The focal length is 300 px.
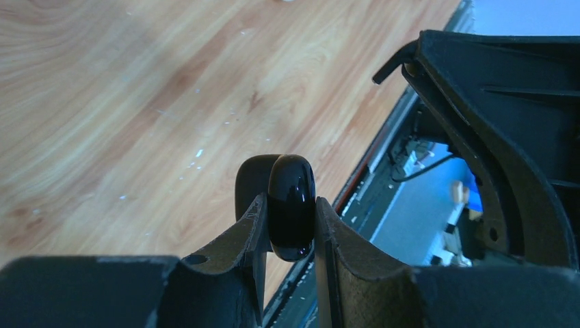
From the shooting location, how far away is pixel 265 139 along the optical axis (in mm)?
315

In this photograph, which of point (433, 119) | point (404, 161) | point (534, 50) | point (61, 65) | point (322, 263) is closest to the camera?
point (322, 263)

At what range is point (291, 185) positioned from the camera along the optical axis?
0.440ft

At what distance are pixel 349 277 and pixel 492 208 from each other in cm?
13.5

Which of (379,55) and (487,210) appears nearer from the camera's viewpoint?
(487,210)

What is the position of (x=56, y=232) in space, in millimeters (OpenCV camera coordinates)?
(-166, 46, 203)

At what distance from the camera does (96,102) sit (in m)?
0.201

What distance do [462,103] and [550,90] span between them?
35 mm

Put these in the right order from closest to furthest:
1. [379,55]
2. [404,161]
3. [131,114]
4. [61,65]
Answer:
[61,65] → [131,114] → [379,55] → [404,161]

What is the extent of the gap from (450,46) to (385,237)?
49.6cm

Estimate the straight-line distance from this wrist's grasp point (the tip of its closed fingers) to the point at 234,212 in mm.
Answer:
173

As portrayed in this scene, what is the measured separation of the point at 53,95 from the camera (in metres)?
0.184

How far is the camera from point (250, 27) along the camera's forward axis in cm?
27.1

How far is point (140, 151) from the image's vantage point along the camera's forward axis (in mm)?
229

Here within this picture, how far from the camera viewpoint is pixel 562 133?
0.427 feet

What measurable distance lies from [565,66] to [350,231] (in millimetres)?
127

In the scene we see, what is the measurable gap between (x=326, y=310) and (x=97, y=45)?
21.5cm

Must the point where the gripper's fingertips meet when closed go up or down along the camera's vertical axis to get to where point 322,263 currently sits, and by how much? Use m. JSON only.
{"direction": "down", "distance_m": 0.017}

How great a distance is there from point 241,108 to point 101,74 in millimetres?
117

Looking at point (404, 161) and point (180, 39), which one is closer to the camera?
point (180, 39)

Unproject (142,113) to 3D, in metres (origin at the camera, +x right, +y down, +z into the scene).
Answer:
(-0.116, -0.040, 0.223)

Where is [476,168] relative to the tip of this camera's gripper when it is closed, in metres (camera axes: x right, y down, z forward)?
(0.099, -0.017, 0.009)

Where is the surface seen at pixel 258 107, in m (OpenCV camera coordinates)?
(-0.037, -0.060, 0.298)

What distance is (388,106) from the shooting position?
1.571 feet

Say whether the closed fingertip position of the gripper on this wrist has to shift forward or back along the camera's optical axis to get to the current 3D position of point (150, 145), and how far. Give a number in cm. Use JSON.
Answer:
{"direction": "forward", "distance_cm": 8.4}

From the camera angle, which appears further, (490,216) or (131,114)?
(131,114)

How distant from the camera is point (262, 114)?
0.304 metres
